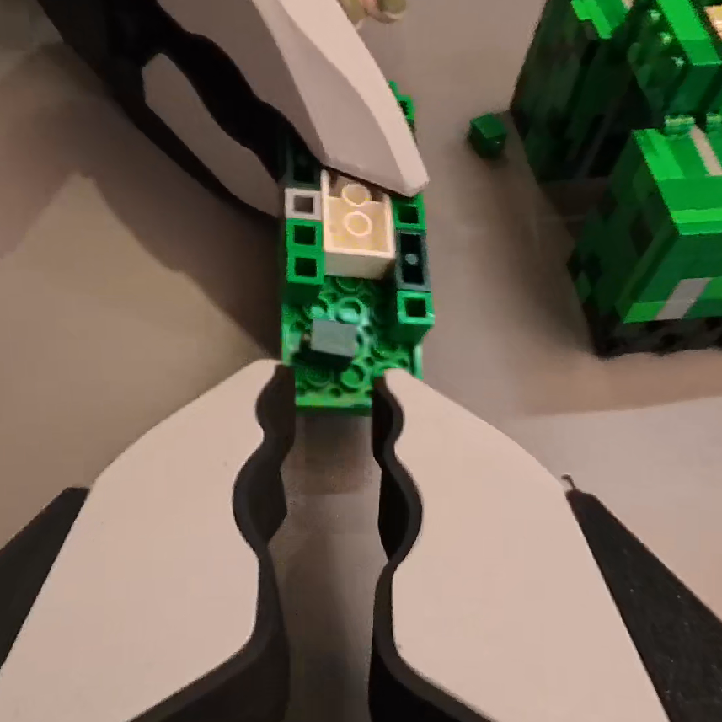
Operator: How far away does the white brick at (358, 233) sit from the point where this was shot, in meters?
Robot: Approximately 0.158 m
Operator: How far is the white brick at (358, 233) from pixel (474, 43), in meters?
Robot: Approximately 0.137 m
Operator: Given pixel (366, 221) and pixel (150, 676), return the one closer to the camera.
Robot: Pixel (150, 676)
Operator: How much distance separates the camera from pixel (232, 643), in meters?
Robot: Approximately 0.069 m
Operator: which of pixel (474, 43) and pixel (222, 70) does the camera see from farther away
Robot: Pixel (474, 43)
